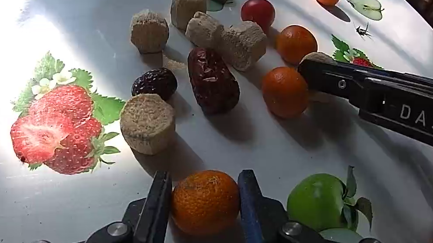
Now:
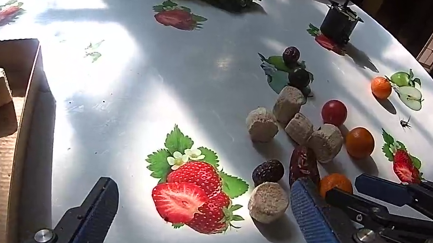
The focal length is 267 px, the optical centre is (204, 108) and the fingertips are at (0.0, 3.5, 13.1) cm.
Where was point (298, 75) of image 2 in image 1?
out of view
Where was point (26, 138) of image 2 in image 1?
out of view
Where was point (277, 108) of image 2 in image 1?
[173, 14]
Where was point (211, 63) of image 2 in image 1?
out of view
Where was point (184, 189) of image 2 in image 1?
[46, 120]
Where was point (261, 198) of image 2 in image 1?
[132, 116]
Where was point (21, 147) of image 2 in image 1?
out of view
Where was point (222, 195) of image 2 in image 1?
[93, 122]
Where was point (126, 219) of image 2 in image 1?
out of view
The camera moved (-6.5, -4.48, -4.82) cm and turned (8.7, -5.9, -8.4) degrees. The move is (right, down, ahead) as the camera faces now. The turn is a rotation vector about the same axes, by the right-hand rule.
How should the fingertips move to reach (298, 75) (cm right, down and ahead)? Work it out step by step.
Match in image 1: out of view, so can't triangulate
Depth ≈ 29.9 cm
Right of the camera ≈ 11.0 cm
Down from the camera ≈ -3.9 cm
From the fingertips = (right, down, depth) - fingertips = (11.0, -3.9, 29.9) - (0.0, 3.5, 13.1) = (11.0, -7.4, 16.8) cm
Between the fingers? no
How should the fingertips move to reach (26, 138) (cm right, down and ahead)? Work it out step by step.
Match in image 1: out of view, so can't triangulate
Depth ≈ 17.7 cm
Right of the camera ≈ -14.1 cm
Down from the camera ≈ 2.4 cm
From the fingertips = (right, down, depth) - fingertips = (-14.1, 2.4, 17.7) - (0.0, 3.5, 13.1) = (-14.1, -1.1, 4.6) cm
Between the fingers? no
